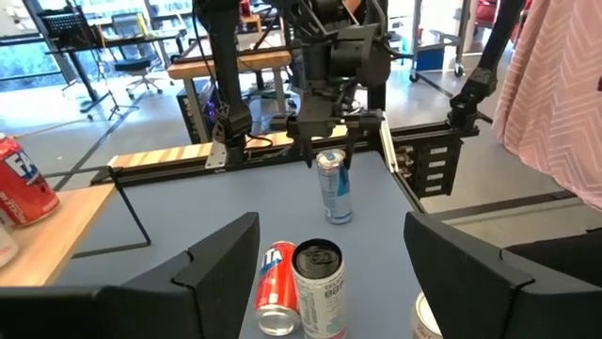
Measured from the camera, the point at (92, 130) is 116 in away.
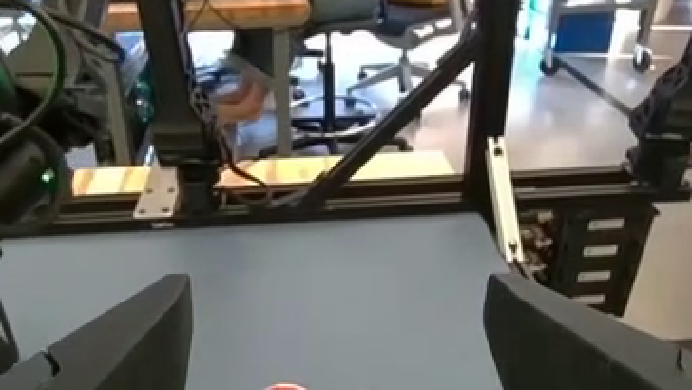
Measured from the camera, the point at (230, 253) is 28 in away.
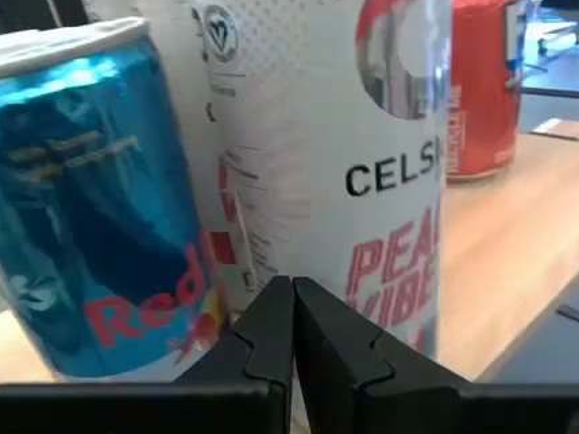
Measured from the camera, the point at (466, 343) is 7 in away.
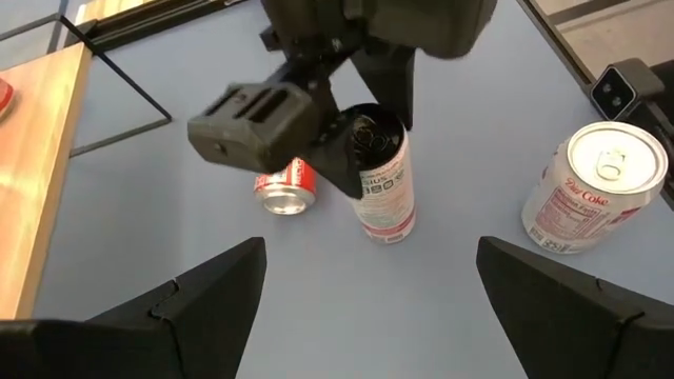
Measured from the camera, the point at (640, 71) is 13 in away.
